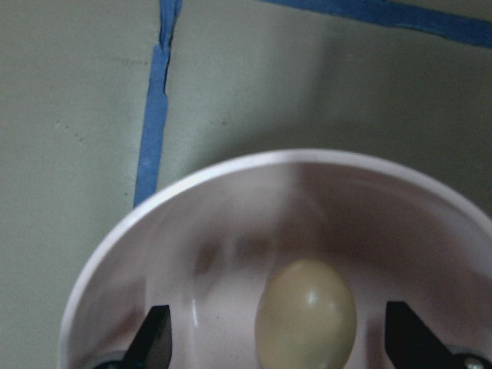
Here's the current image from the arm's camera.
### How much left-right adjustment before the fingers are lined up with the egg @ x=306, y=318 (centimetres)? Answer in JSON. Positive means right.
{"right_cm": 1.1}

